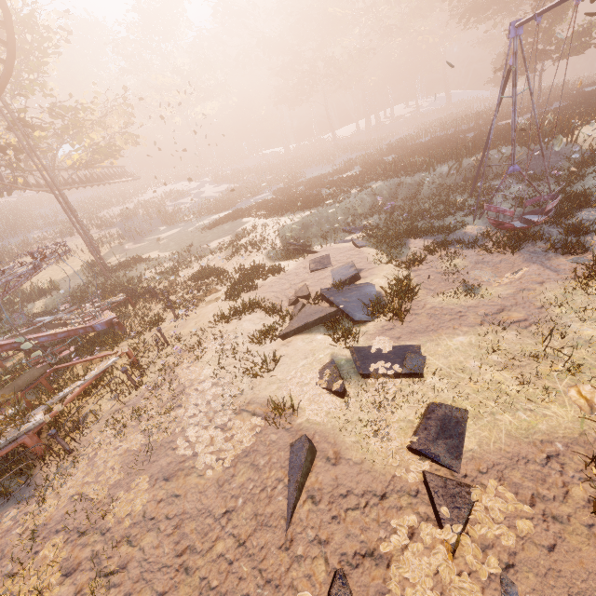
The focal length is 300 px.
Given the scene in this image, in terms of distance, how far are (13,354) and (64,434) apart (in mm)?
12319

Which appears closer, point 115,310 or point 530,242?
point 530,242

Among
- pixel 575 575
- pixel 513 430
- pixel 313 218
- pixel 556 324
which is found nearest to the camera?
pixel 575 575

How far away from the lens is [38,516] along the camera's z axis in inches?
218

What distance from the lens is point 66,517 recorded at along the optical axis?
5.38 m

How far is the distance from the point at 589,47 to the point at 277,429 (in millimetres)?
38405

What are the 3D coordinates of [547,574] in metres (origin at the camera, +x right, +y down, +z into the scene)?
(2.75, 3.05, 3.29)

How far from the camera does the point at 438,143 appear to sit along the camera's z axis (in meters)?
27.5

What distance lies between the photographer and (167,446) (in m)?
6.18

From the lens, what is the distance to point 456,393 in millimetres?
5484

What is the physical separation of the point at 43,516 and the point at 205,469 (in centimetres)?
303

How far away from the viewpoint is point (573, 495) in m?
3.80

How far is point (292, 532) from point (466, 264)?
357 inches

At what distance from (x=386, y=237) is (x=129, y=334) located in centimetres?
1156

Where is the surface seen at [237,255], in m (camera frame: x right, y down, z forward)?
(-3.46, -2.44, 17.17)

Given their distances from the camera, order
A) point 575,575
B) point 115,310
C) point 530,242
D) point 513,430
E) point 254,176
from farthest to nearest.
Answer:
point 254,176 > point 115,310 > point 530,242 > point 513,430 > point 575,575

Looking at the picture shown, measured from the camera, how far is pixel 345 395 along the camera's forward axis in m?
6.29

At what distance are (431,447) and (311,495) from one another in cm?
207

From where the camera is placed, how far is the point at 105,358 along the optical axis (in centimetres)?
1044

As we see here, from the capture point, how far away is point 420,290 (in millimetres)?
9305

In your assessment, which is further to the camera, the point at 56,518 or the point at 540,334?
the point at 540,334

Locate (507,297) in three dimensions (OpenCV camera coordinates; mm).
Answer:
(5333, -12, 7602)

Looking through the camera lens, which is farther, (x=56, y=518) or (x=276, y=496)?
(x=56, y=518)
